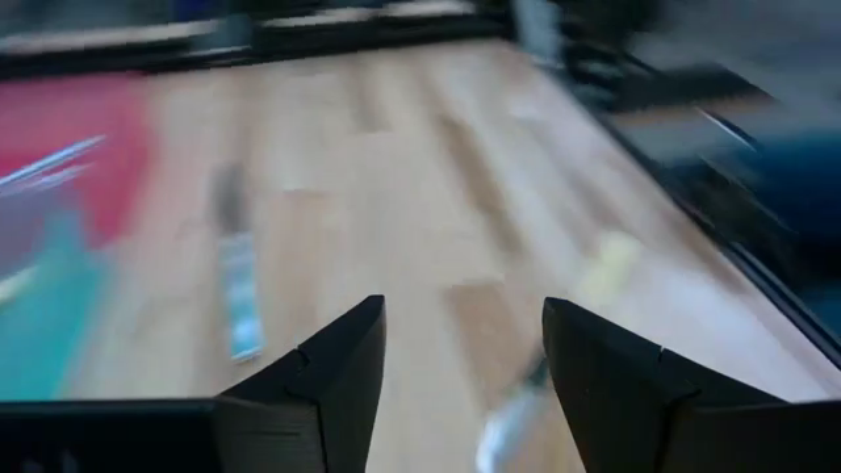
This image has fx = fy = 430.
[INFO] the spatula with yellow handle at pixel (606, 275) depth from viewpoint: 0.321 m.
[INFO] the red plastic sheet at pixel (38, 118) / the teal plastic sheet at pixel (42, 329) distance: 0.285 m.
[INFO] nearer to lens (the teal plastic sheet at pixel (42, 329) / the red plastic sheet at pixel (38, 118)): The teal plastic sheet.
